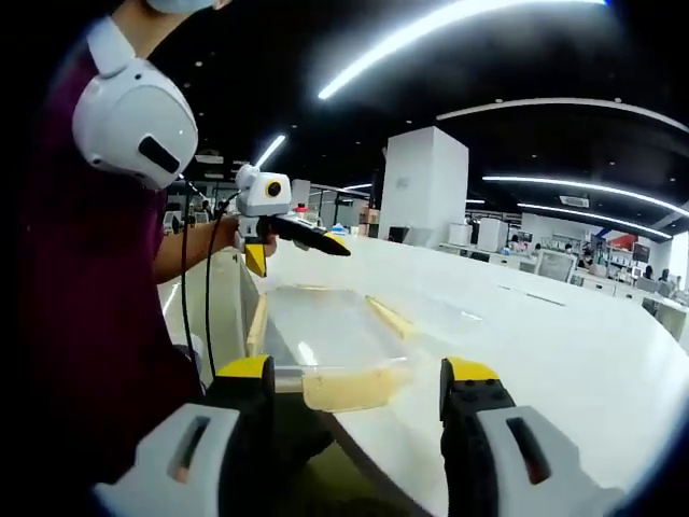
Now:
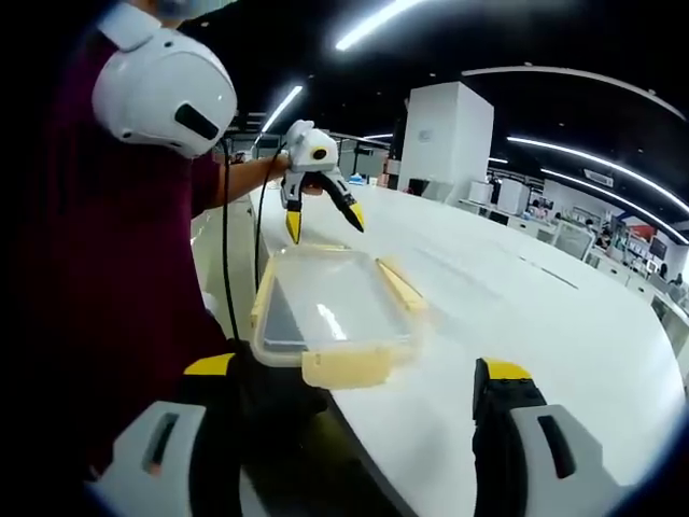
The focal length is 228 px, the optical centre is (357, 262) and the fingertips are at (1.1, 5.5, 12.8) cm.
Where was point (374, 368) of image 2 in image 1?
[374, 389]
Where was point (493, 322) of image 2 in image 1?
[485, 343]
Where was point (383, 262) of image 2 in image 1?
[373, 298]
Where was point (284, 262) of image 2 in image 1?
[276, 299]
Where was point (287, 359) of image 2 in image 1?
[288, 383]
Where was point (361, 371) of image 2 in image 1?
[362, 391]
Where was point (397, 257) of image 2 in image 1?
[386, 295]
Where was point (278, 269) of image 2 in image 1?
[270, 305]
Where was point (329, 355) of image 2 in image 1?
[330, 377]
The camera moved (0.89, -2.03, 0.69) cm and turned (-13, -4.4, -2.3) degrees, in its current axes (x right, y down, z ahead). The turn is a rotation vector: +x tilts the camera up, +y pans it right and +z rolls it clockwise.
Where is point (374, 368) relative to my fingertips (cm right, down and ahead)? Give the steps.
Same point in image 1: (374, 389)
Lens distortion: too large to triangulate
Depth ~ 14.3 cm
Right of the camera ~ 1.1 cm
Down from the camera ~ 7.3 cm
Offset = (right, down, depth) - fingertips = (1.1, 7.3, 14.3) - (1.1, 5.5, 12.8) = (0.0, 1.8, 1.5) cm
Is that point where the fingertips would close? no
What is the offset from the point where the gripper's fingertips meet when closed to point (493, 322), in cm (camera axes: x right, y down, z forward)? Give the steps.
Same point in image 1: (485, 343)
Lens distortion: too large to triangulate
Depth ~ 21.7 cm
Right of the camera ~ 15.2 cm
Down from the camera ~ 6.8 cm
Offset = (right, down, depth) - fingertips = (15.2, 6.8, 21.7) - (1.1, 5.5, 12.8) = (14.1, 1.3, 8.9) cm
Is that point where the fingertips would close? no
